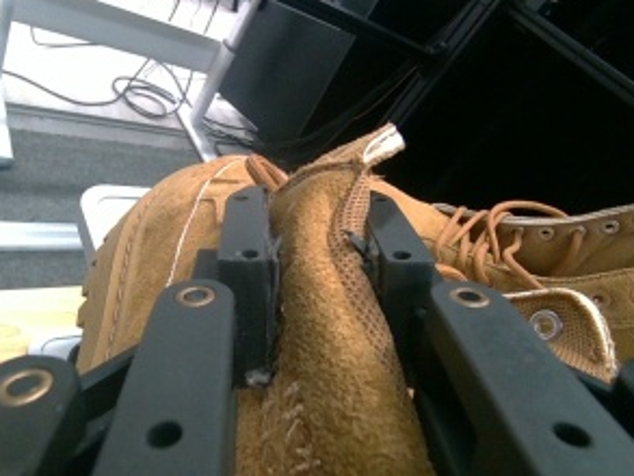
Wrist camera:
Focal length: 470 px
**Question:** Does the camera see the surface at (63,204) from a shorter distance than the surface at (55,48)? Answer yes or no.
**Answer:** yes

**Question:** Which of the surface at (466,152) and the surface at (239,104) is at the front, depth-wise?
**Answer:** the surface at (466,152)

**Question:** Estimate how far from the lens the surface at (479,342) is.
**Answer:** 0.07 metres

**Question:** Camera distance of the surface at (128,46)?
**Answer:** 1.57 metres

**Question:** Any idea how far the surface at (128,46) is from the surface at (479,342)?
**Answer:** 1.78 metres

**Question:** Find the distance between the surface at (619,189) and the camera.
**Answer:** 1.19 metres

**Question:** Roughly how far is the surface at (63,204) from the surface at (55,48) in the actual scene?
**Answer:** 0.88 metres

